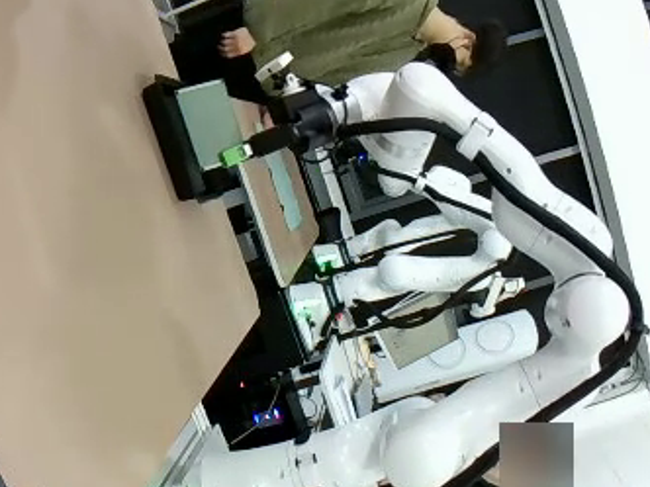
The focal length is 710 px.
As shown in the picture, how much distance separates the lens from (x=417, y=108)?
3.435 ft

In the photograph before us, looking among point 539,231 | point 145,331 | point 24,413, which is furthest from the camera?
point 539,231

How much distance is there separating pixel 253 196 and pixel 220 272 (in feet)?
3.261

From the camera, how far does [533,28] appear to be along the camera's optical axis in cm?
465.9

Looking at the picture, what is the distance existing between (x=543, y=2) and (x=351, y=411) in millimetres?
3435

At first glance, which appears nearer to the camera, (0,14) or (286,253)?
(0,14)

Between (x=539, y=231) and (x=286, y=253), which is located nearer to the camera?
(x=539, y=231)

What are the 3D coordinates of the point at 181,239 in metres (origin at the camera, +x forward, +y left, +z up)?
(0.908, 0.186, 0.007)

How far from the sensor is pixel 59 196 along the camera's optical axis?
23.83 inches

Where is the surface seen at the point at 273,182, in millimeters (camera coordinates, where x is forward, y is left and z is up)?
(2357, 172, 204)

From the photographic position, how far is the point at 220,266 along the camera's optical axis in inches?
40.73

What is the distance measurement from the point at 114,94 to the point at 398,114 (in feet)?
1.420

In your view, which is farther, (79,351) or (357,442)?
(357,442)

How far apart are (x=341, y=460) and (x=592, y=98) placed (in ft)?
13.474

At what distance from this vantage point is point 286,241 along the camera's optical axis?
233.9 centimetres

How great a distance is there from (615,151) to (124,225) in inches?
174.41

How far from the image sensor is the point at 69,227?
1.996 feet

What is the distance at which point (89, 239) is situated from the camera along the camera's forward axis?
2.094 feet

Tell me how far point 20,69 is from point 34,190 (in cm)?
12.3

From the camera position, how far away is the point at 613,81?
4459 mm

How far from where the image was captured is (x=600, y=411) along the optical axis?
4.920 metres

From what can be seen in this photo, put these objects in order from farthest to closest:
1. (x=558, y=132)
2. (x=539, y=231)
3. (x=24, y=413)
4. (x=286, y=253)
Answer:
(x=558, y=132)
(x=286, y=253)
(x=539, y=231)
(x=24, y=413)

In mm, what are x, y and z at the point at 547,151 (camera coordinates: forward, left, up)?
(4826, -1553, 673)
